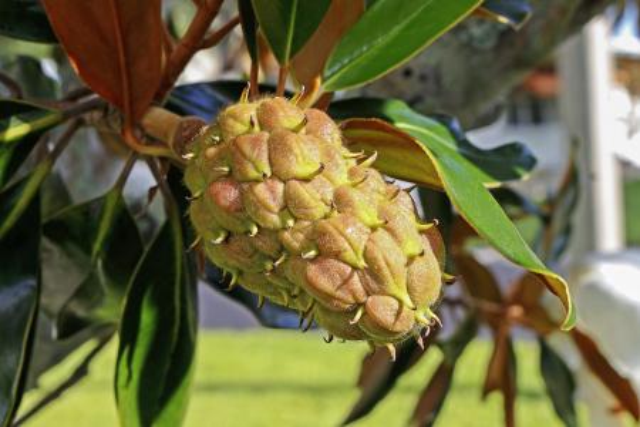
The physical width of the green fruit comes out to 57 millimeters.
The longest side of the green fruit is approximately 94 millimeters.
